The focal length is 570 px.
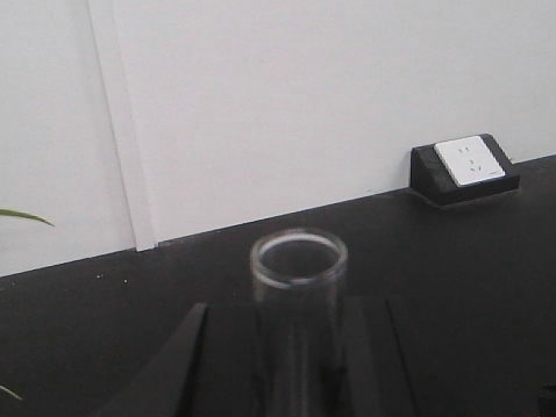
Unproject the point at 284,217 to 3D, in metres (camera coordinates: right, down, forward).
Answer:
(0.010, 0.014, 0.856)

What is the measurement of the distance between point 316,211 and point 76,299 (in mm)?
359

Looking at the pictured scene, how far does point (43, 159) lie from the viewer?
2.345 ft

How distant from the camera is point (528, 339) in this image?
0.57 m

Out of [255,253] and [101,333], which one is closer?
[255,253]

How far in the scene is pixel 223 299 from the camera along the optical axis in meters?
0.68

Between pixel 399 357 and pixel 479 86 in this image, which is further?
pixel 479 86

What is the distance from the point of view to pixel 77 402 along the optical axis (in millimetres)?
543

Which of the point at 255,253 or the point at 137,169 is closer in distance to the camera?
the point at 255,253

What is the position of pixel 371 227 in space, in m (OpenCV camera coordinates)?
(0.133, 0.027, 0.813)

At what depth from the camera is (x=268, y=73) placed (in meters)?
0.77

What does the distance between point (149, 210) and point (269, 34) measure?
0.939 feet

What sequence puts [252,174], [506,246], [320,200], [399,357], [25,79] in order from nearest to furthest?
[399,357] → [25,79] → [506,246] → [252,174] → [320,200]

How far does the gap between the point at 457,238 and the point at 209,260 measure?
0.33m

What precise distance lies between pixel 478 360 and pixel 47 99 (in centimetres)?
55.8

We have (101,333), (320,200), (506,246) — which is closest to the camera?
(101,333)

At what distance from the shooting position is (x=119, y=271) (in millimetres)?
749

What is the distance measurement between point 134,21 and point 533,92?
648 millimetres

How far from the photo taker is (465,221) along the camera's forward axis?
2.654 feet

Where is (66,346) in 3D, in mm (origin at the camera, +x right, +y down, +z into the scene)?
(-221, 145, 616)

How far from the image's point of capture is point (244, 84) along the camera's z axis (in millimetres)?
768

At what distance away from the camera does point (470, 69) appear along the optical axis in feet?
2.90

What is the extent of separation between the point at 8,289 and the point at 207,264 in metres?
0.24
